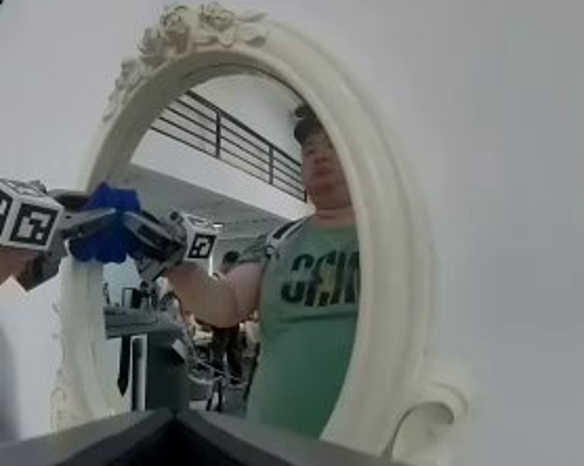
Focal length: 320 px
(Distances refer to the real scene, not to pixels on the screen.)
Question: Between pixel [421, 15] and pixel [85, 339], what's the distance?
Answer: 62.2 centimetres

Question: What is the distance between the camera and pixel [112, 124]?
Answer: 42.6 centimetres

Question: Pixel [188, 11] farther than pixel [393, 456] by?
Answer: 12.8 centimetres

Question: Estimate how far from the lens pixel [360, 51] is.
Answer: 29.0 centimetres

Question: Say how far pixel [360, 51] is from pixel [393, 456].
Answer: 33.7 centimetres

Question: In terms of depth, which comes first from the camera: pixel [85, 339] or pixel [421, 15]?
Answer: Pixel [421, 15]

